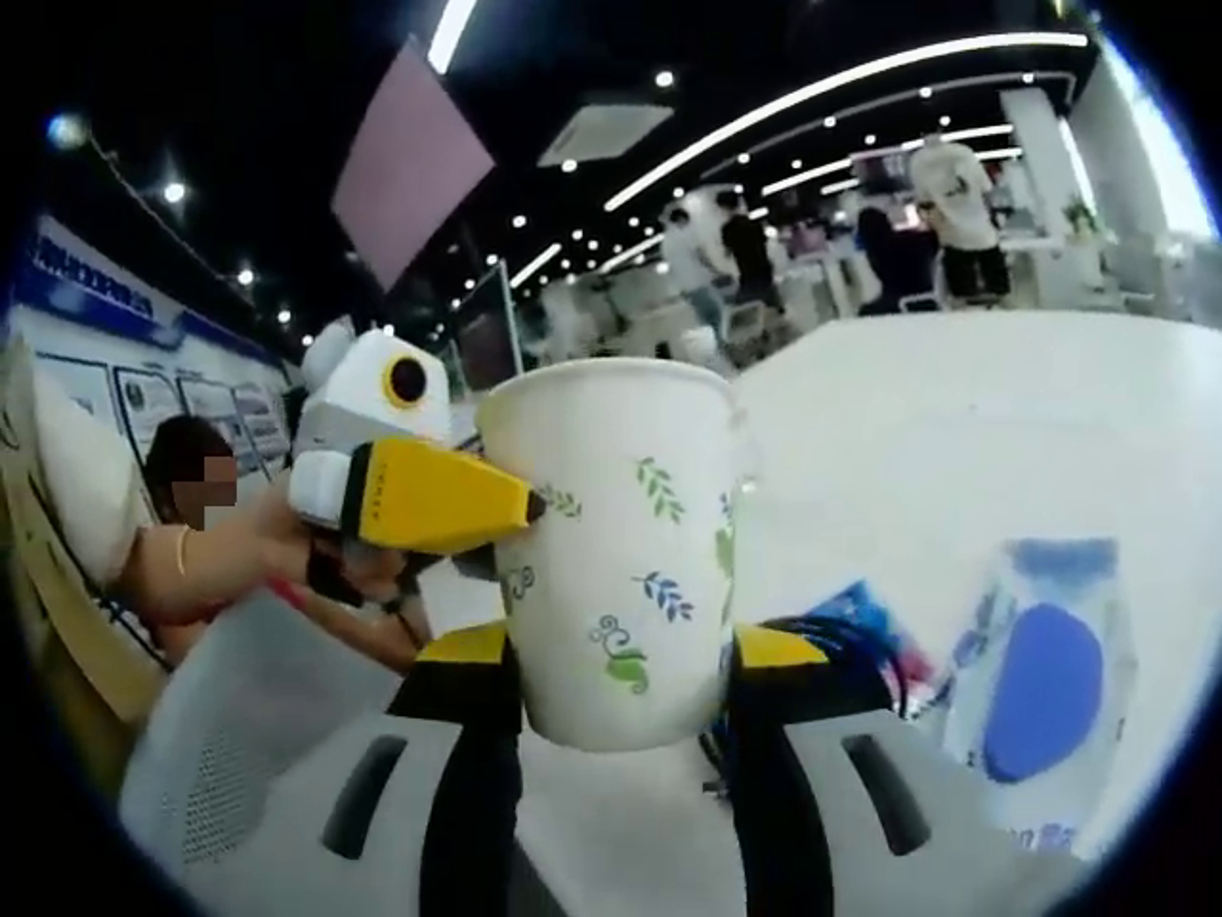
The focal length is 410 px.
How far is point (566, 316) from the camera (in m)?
4.481
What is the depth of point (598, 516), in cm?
7.7
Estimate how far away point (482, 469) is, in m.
0.078
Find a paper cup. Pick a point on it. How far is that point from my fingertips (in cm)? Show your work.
Where the fingertips would meet: pixel (653, 616), depth ≈ 12.8 cm
Paper cup: pixel (617, 583), depth ≈ 7.6 cm
Forward = object depth - fingertip depth = 7.6 - 12.8 = -5.2 cm
Right of the fingertips ≈ -1.2 cm
Down from the fingertips ≈ -2.9 cm
Distance = √(forward² + right² + down²) = √((-5.2)² + (-1.2)² + (-2.9)²) = 6.1 cm
